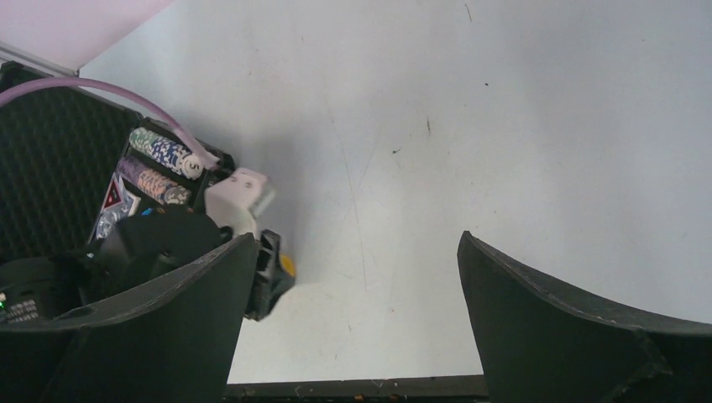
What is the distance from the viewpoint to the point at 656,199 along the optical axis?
30.9 centimetres

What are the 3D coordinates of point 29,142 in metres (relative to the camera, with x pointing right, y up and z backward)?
(-0.547, 0.099, -0.594)

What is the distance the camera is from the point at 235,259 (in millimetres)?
125

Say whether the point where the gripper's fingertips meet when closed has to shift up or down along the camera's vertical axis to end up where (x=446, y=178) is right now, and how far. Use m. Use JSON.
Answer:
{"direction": "up", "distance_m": 0.043}

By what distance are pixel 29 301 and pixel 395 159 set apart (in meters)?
0.34

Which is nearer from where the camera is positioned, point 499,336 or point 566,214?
point 499,336

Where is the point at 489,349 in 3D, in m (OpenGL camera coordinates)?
(0.041, -0.047, -0.114)

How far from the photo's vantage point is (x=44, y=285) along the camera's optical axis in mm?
245

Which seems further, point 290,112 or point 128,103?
point 128,103

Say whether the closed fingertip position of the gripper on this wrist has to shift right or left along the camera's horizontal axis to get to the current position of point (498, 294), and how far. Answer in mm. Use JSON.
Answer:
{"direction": "right", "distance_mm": 43}

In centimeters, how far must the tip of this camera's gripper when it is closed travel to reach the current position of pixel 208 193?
24.8

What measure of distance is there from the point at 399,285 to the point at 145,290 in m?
0.34

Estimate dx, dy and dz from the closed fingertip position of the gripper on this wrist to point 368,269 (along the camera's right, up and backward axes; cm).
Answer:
(1.2, -6.2, -27.5)

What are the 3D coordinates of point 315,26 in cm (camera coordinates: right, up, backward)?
(-6.3, 25.4, -52.2)

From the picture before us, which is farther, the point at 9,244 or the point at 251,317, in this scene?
the point at 9,244

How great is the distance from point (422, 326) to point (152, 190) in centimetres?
42.9

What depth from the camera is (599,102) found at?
340 millimetres

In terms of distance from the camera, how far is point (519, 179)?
0.36 metres

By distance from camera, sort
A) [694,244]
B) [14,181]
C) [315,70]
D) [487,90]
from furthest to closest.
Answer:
[14,181]
[315,70]
[487,90]
[694,244]

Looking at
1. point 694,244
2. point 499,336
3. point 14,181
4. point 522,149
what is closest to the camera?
point 499,336

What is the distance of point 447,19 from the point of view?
1.398 feet

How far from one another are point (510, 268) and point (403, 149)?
0.33 metres

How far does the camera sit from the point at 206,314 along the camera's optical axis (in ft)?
0.33

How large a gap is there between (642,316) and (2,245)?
855mm

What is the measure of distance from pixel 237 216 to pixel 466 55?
304 mm

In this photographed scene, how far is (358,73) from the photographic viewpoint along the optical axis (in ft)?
1.56

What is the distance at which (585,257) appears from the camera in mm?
326
